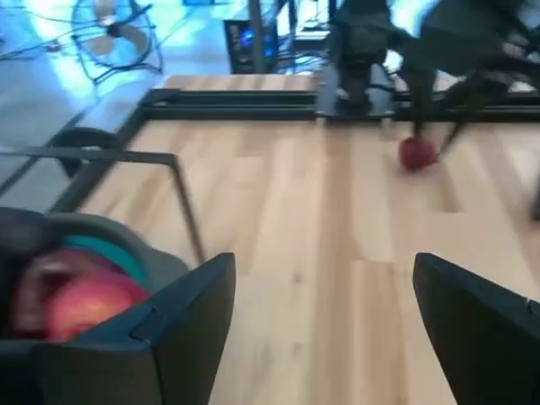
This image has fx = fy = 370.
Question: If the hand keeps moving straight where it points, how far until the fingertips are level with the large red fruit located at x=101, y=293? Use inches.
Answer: Approximately 2.1 inches

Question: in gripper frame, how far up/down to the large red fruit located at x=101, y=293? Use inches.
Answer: 1.7 inches down

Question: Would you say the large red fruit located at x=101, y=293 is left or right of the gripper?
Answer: Left

